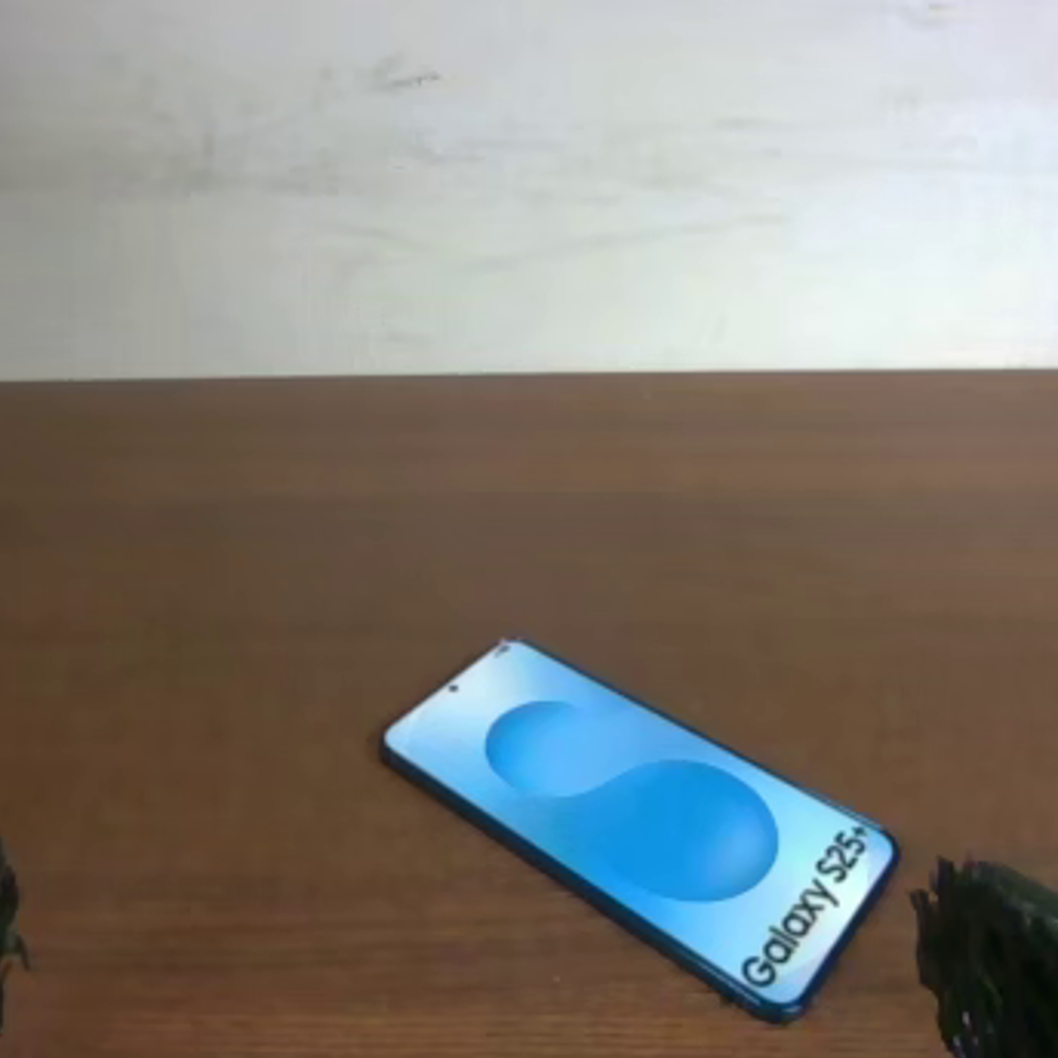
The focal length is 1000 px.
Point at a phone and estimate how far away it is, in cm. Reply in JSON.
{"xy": [736, 865], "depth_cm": 29.7}
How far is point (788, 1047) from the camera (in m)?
0.258
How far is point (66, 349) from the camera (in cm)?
61.3
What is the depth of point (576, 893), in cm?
29.9
